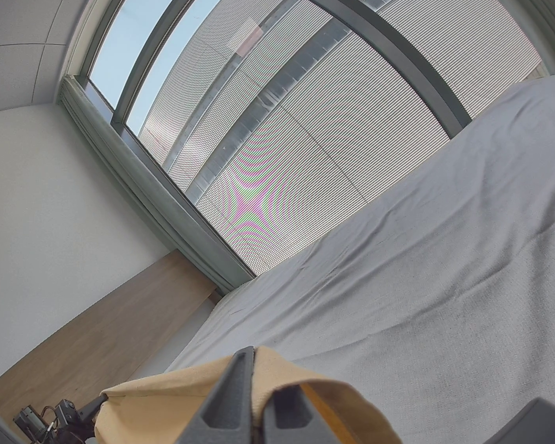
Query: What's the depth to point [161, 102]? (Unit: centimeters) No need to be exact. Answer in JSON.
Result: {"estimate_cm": 116}
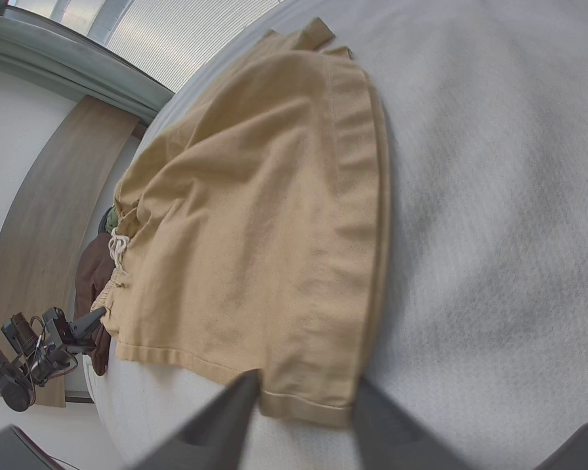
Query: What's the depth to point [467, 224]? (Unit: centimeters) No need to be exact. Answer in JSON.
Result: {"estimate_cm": 6}
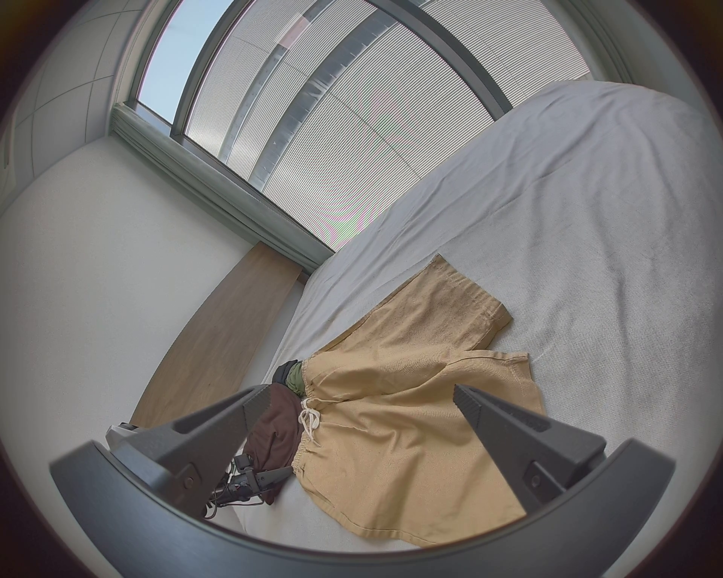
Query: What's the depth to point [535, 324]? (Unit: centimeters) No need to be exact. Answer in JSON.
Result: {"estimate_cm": 18}
